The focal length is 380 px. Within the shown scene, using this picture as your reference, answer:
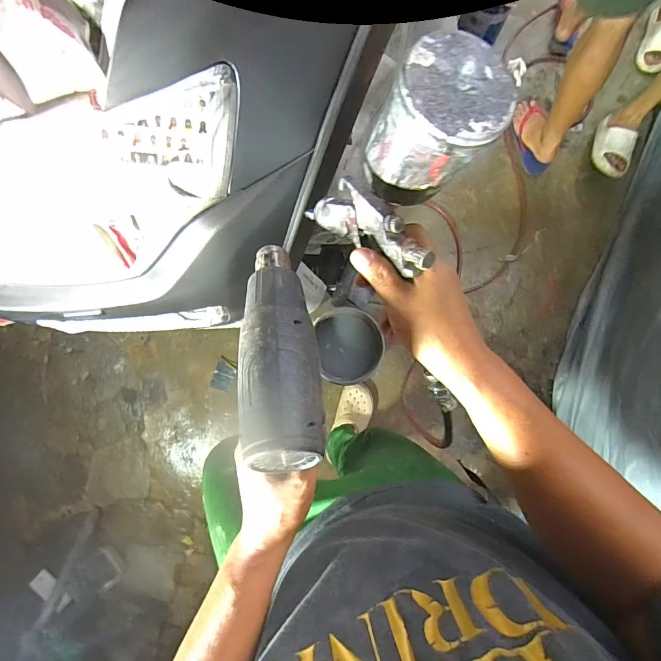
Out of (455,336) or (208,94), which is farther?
(208,94)

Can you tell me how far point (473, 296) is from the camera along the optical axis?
1.437 meters

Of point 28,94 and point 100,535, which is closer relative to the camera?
point 28,94

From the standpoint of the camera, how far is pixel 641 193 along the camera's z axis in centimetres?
149.7

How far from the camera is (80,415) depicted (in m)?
1.350

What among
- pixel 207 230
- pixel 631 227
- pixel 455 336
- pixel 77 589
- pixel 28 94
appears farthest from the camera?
pixel 631 227

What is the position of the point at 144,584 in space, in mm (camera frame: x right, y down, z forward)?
(-660, 903, 1366)

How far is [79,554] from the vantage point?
51.53 inches

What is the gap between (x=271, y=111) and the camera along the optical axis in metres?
0.476

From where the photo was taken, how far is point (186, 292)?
0.639 m

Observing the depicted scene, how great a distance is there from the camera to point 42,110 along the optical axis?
40.0 cm

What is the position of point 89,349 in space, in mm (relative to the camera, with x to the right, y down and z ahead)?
(-854, 66, 1365)

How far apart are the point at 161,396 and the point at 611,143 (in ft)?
5.974

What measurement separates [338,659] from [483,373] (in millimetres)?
227

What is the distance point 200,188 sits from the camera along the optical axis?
49.8cm

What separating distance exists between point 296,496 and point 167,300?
1.465 ft

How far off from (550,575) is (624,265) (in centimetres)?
139.4

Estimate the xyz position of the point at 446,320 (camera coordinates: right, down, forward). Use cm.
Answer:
(9.2, -0.8, 30.6)

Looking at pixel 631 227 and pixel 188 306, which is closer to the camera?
pixel 188 306

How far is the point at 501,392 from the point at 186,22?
45.4 cm

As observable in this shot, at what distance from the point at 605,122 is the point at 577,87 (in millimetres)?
447

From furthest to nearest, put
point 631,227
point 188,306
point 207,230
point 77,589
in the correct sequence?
1. point 631,227
2. point 77,589
3. point 188,306
4. point 207,230

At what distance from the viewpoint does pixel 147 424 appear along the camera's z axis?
1340mm
